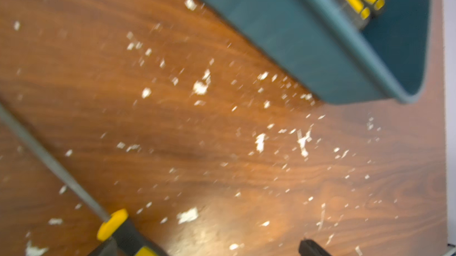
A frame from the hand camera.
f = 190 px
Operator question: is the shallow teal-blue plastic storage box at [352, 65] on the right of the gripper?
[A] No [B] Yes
B
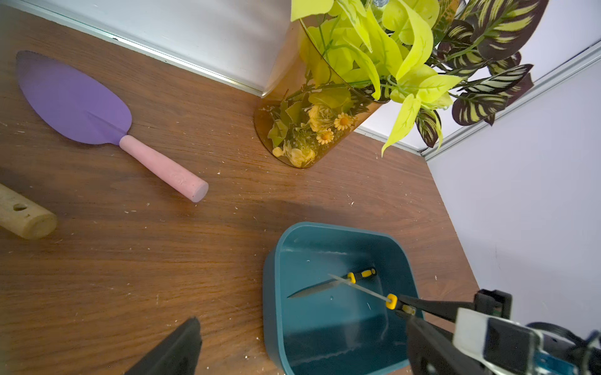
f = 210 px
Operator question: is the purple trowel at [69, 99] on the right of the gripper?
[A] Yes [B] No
B
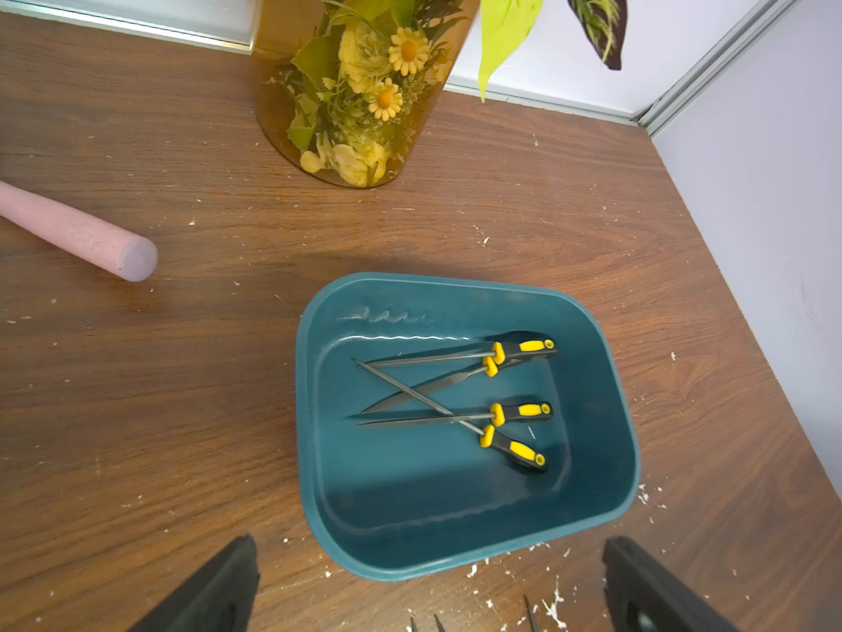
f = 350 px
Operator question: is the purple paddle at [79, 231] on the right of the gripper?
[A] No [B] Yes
A
